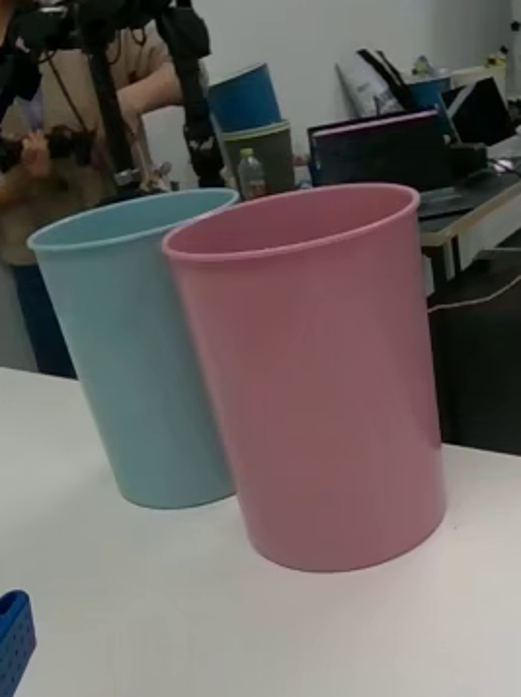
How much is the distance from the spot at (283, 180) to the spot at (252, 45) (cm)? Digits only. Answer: 86.7
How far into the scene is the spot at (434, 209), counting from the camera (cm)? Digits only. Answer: 153.5
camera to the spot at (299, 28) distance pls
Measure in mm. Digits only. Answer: 2402
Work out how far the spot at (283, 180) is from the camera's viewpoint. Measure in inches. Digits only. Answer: 61.9
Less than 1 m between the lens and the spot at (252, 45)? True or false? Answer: false
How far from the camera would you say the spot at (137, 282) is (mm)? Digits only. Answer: 536
